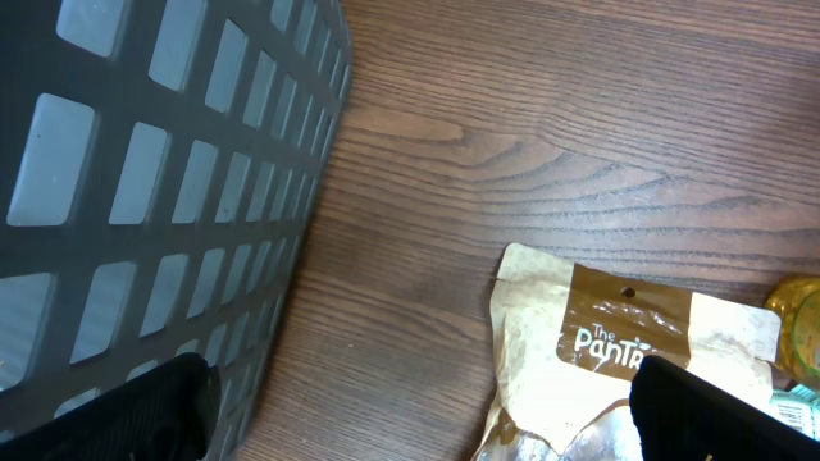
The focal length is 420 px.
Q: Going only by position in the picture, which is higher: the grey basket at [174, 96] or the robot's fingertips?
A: The grey basket at [174, 96] is higher in the picture.
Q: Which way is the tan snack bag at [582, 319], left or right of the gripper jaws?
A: To line up with the tan snack bag at [582, 319], the gripper must shift right.
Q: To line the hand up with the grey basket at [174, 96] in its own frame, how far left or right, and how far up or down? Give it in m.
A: To center the grey basket at [174, 96] on the tool axis, the gripper moves 0.064 metres to the left and 0.056 metres up.
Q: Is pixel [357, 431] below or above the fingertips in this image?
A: In the image, pixel [357, 431] is below the fingertips.
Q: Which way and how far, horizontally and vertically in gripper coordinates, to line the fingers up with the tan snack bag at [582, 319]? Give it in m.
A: The sideways and vertical offset from the gripper's axis to the tan snack bag at [582, 319] is 0.099 metres to the right and 0.079 metres down.
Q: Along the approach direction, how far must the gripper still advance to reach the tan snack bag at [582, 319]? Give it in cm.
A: The fingertips would draw even with the tan snack bag at [582, 319] after a forward move of 12.3 centimetres.
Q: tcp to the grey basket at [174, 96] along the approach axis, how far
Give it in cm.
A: Counting only the direction the gripper points, the grey basket at [174, 96] is ahead of the jaw tips by 4.7 centimetres.
